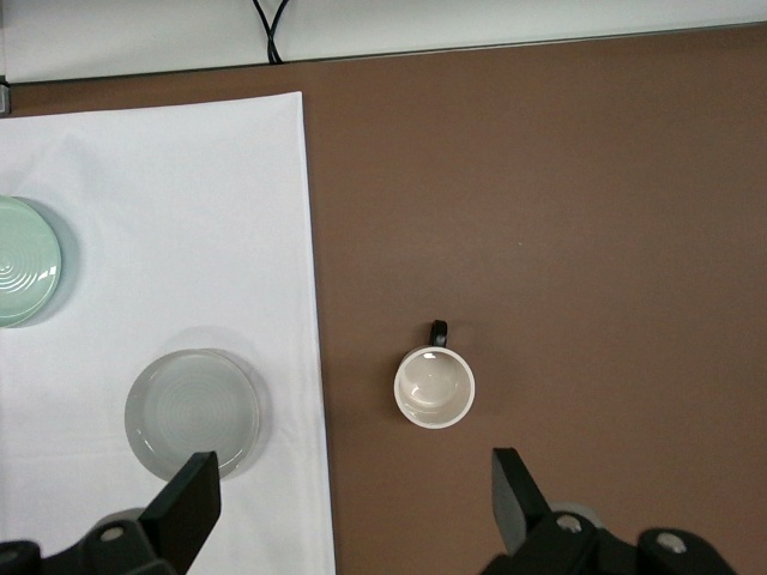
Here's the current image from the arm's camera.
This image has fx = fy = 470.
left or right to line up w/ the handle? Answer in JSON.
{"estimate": "right"}

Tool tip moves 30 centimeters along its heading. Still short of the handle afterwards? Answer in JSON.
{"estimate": true}

